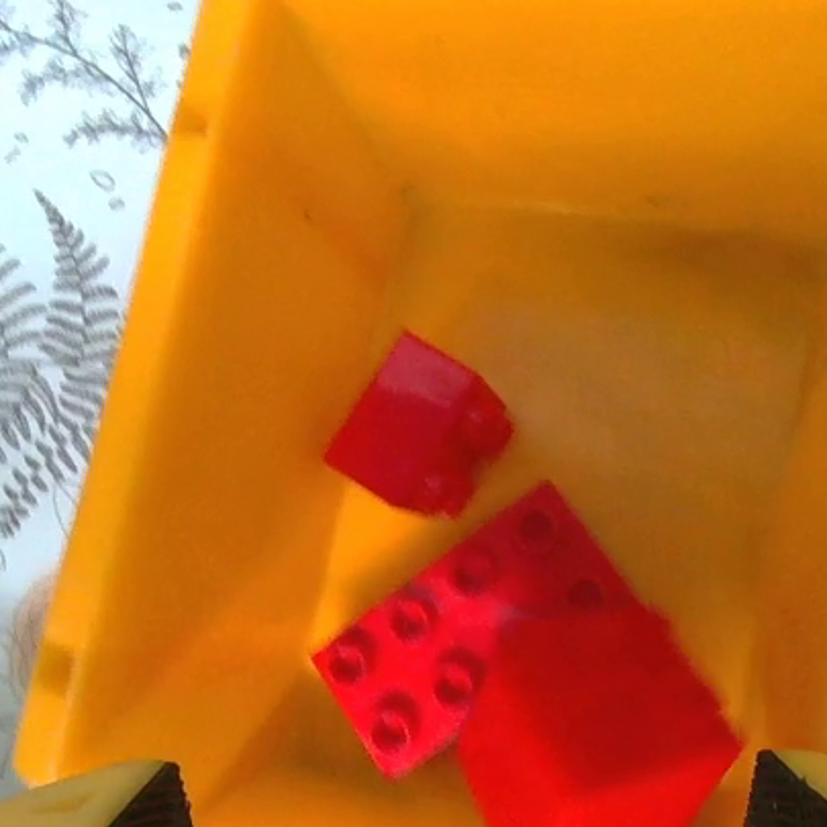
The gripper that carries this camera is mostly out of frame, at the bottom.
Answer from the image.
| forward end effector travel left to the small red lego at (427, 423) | 8.0 cm |
